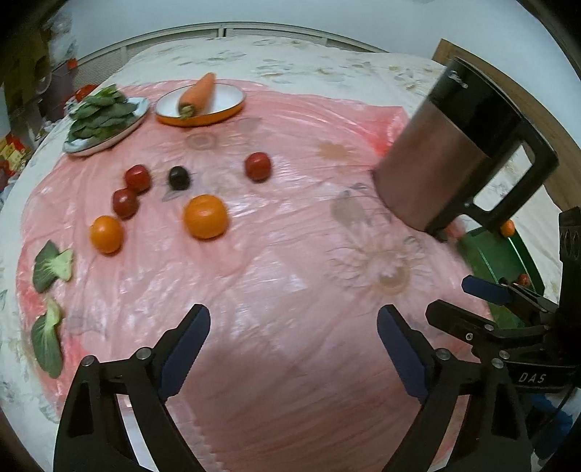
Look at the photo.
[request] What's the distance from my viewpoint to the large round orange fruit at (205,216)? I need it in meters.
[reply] 0.189m.
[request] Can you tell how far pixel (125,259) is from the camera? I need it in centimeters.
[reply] 17.0cm.
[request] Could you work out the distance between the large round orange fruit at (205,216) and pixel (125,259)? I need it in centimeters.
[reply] 9.3cm.
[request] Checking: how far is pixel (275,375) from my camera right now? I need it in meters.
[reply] 0.148m.
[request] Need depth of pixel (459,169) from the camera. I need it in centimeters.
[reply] 19.8cm.
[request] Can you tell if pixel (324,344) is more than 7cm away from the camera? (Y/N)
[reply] Y.
